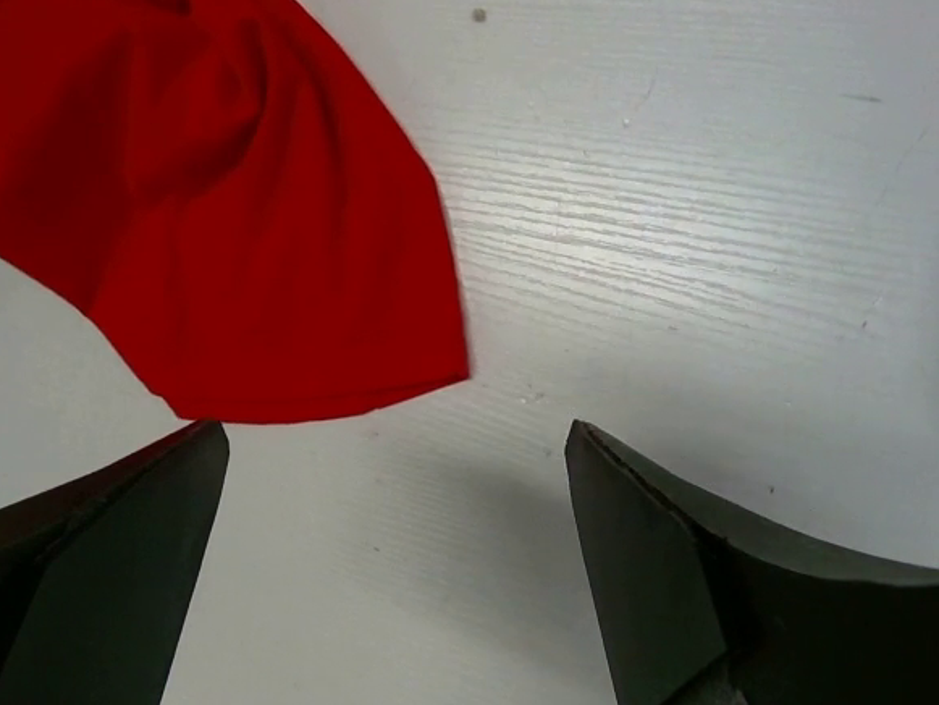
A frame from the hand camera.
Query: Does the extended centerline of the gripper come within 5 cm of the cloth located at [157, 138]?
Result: no
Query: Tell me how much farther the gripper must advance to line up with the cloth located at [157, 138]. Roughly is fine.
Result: roughly 17 cm
